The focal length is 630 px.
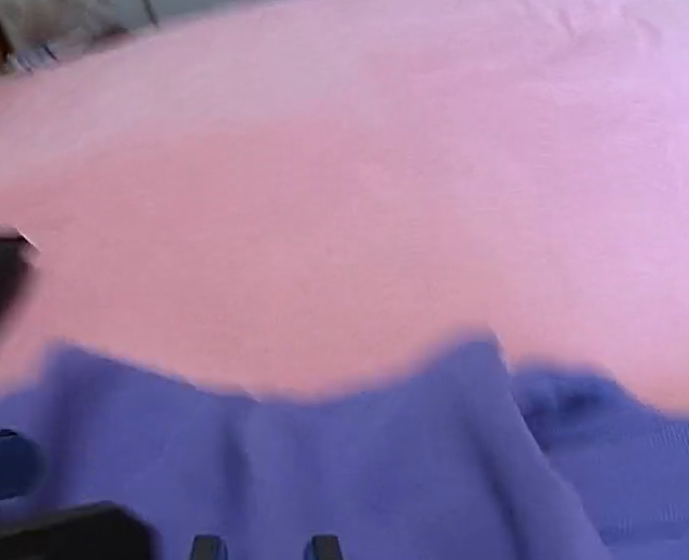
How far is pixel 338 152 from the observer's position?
0.501m

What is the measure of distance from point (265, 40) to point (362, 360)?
78.3 cm

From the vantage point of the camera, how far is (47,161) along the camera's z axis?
72.3 cm

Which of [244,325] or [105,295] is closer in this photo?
[244,325]

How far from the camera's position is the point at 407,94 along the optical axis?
58.2cm

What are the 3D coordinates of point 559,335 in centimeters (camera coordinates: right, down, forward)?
(10.1, 2.3, 27.9)

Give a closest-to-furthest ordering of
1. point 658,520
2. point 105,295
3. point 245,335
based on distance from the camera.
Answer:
point 658,520, point 245,335, point 105,295

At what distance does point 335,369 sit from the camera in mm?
293

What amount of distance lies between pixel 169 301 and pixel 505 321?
0.207 metres

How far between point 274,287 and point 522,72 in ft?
1.223

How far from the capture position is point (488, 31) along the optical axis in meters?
0.725

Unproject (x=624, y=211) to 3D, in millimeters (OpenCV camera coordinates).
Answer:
(169, -47, 349)

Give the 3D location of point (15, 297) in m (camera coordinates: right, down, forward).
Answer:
(-0.259, 0.007, 0.446)

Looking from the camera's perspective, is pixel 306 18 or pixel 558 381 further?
pixel 306 18

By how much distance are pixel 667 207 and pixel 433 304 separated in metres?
0.166

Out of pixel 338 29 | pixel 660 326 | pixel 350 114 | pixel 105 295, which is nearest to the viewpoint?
pixel 660 326

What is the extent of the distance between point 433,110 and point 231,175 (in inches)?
7.29

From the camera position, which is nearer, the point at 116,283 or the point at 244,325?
the point at 244,325

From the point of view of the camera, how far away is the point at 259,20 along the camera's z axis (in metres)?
1.084

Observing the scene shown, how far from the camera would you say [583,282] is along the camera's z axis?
1.001ft

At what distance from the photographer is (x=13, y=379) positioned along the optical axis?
1.170 ft

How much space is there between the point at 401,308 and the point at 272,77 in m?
0.512

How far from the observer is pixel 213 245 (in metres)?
0.425
